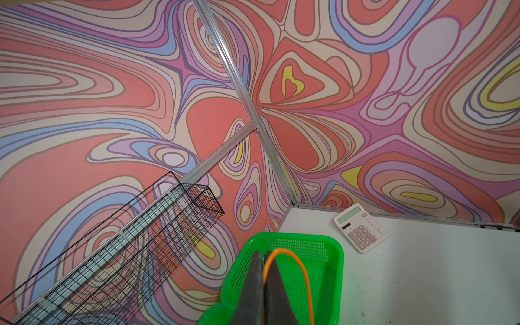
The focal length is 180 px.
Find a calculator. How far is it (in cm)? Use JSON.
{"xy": [363, 231], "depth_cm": 63.2}
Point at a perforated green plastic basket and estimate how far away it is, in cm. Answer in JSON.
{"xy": [318, 251], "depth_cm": 61.5}
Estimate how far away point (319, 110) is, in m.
0.634
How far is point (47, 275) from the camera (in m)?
0.382
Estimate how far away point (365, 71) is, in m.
0.502
